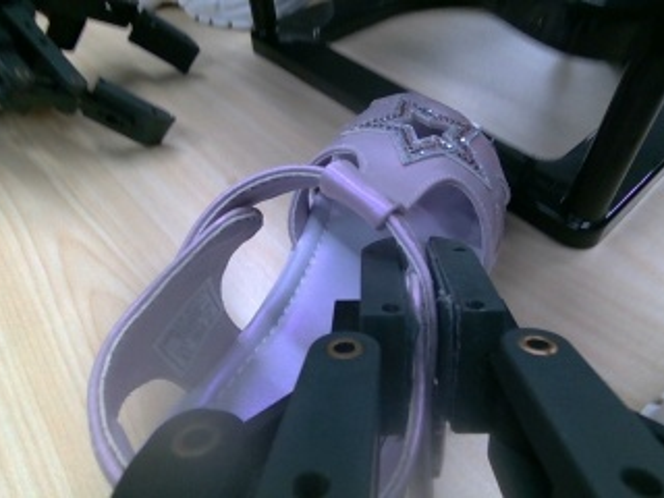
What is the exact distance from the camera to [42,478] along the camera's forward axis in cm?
15.5

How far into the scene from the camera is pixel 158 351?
0.125m

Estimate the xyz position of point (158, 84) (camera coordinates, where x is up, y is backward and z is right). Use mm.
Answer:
(110, -310, -114)

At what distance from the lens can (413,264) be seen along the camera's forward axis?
0.304 feet

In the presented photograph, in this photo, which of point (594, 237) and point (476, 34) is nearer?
point (594, 237)

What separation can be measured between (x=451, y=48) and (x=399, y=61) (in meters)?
0.040

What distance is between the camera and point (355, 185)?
4.01 inches

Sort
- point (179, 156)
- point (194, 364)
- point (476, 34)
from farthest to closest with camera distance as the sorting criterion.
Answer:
point (476, 34) → point (179, 156) → point (194, 364)

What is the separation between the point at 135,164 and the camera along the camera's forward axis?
0.842ft

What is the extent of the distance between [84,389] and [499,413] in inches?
6.19

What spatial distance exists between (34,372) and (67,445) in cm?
3.6

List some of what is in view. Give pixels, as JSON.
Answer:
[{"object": "sandal", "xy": [243, 312]}]

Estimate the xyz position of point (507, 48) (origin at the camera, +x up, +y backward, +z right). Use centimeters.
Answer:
(14.0, -30.4, 12.3)

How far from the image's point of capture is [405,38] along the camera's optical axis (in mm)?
323

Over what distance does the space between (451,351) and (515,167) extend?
15.8 centimetres

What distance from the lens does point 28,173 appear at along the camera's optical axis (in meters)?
0.259

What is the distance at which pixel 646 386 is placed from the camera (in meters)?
0.151

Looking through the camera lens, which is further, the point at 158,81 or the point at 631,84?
the point at 158,81
